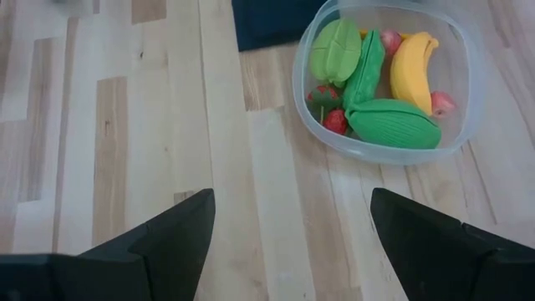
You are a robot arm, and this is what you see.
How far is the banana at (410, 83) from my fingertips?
0.222 m
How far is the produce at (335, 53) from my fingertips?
0.205 m
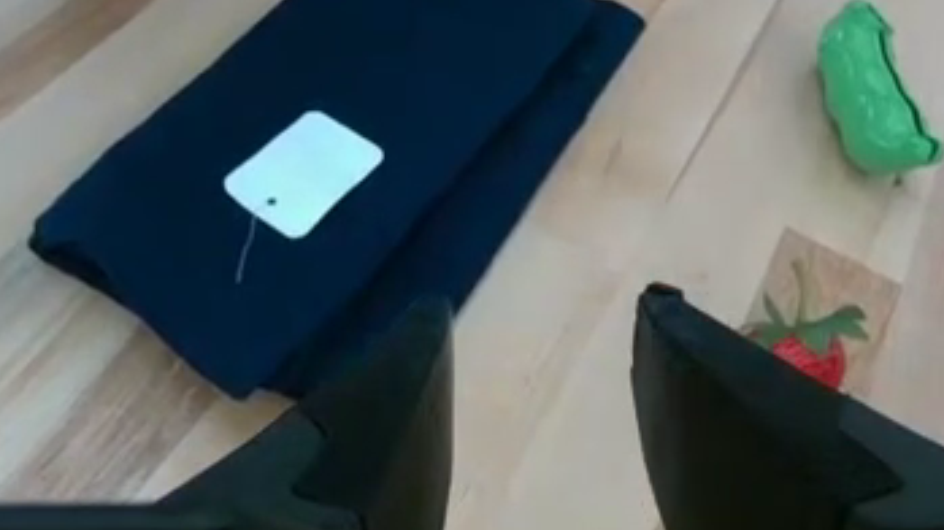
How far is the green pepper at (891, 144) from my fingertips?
0.269 m
